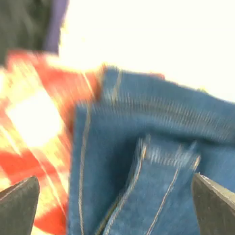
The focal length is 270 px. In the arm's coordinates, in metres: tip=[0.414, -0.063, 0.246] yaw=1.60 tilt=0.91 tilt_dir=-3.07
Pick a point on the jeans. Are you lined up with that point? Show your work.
Jeans: pixel (167, 188)
Where the gripper would land, going straight down: (121, 170)
Error right in the picture ≈ 0.044 m
Error up in the picture ≈ -0.016 m
Picture right, in the arm's axes = (cos(yaw), sin(yaw)) = (cos(1.60), sin(1.60)) = (-0.029, 1.000)
Picture up, in the arm's axes = (-sin(yaw), cos(yaw)) = (-1.000, -0.029)
Move = error right × picture right + error up × picture up = 0.044 × (-0.029, 1.000) + (-0.016) × (-1.000, -0.029) = (0.015, 0.044) m
New position = tip + move = (0.414, -0.063) + (0.015, 0.044) = (0.429, -0.019) m
Distance to move = √(0.015² + 0.044²) = 0.046 m
Lined up (within 0.02 m)? 0.046 ≥ 0.02, so no
